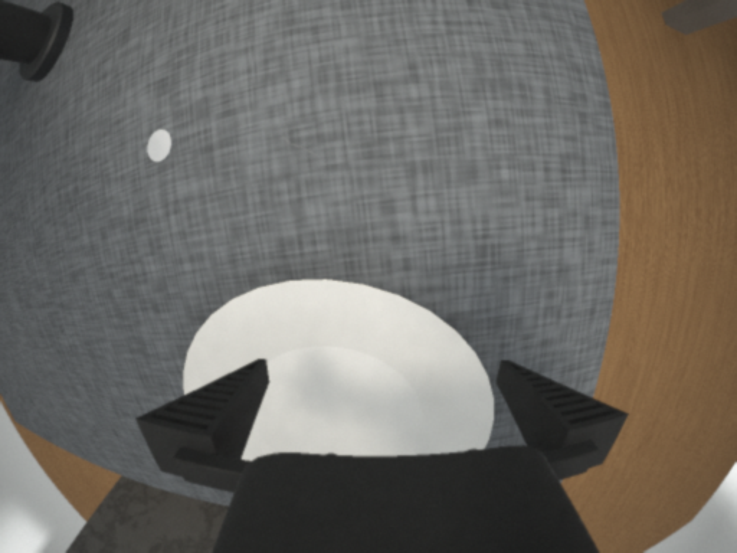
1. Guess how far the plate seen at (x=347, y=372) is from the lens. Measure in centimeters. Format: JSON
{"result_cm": 20.1}
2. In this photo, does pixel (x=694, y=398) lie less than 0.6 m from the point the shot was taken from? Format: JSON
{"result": false}
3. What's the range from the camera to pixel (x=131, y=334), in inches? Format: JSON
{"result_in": 8.3}
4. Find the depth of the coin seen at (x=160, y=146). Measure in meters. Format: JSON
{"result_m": 0.167}
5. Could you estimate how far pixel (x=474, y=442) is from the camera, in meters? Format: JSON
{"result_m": 0.200}
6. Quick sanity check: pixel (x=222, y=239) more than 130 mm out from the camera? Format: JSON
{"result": true}
